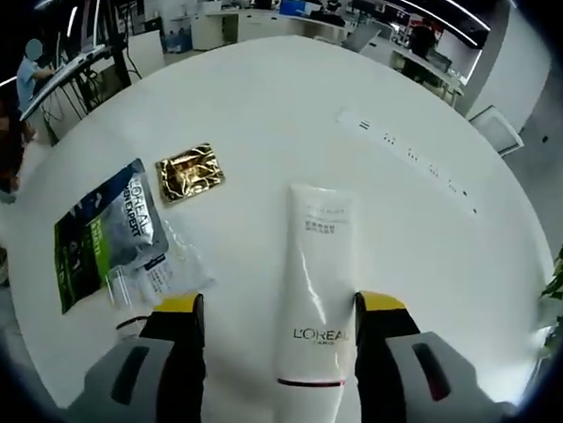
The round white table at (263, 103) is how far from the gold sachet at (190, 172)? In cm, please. 15.2
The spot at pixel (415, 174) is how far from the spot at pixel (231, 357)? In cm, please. 27.9
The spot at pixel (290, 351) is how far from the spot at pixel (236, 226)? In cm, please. 10.5
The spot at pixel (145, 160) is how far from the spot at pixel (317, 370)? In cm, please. 25.9
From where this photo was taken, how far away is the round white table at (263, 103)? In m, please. 0.254
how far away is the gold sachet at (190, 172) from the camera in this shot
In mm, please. 180
